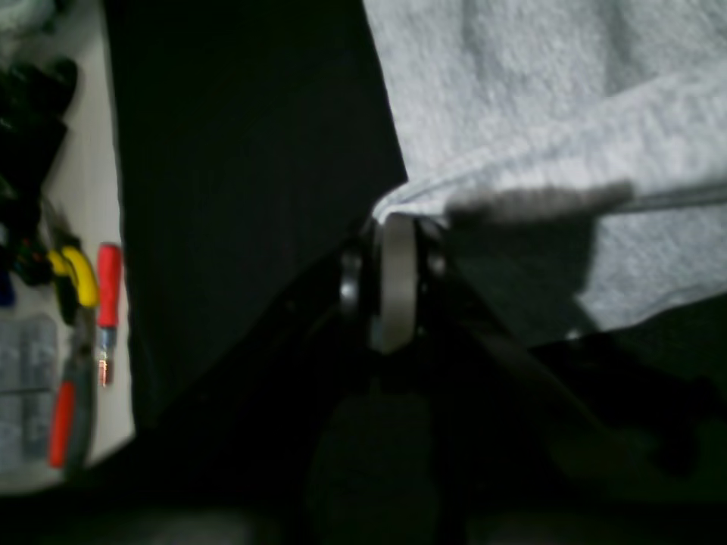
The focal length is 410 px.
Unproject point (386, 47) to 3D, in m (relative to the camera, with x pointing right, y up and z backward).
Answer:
(0.014, 0.131, -0.240)

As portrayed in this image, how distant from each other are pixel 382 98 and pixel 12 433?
0.485 metres

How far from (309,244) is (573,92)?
168 millimetres

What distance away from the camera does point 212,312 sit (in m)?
0.324

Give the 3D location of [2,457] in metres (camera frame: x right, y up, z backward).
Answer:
(-0.352, -0.181, -0.417)

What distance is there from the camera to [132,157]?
16.92 inches

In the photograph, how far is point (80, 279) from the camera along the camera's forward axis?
451 mm

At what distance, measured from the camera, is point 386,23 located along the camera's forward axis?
0.241m

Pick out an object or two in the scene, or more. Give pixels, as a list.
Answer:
- t-shirt (577, 113)

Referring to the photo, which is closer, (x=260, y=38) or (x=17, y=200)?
(x=260, y=38)

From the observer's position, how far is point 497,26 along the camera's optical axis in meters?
0.199

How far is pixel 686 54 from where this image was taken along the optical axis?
15.1cm

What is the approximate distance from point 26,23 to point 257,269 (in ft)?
2.419

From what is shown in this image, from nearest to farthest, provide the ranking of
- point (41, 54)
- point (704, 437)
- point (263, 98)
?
point (704, 437)
point (263, 98)
point (41, 54)

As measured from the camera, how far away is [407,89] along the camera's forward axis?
229 mm

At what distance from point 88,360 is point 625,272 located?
1.583 feet

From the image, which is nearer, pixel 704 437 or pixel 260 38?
pixel 704 437

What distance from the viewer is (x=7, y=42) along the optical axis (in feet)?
2.385
